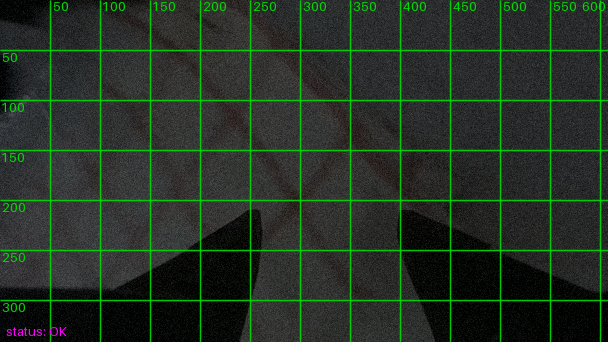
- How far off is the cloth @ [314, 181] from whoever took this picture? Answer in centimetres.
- Roughly 14.8 cm from the viewpoint.
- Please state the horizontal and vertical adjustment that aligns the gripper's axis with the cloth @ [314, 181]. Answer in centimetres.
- Just 0.7 cm left and 0.2 cm up.
